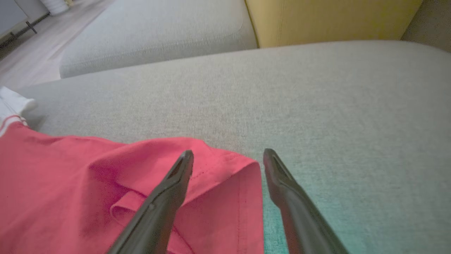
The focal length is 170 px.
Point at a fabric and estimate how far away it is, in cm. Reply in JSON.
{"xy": [144, 32], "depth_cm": 43.3}
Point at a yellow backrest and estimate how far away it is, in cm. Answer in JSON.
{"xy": [291, 22], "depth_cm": 34.0}
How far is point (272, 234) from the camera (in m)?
0.116
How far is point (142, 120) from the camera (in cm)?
19.4
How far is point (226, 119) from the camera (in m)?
0.179
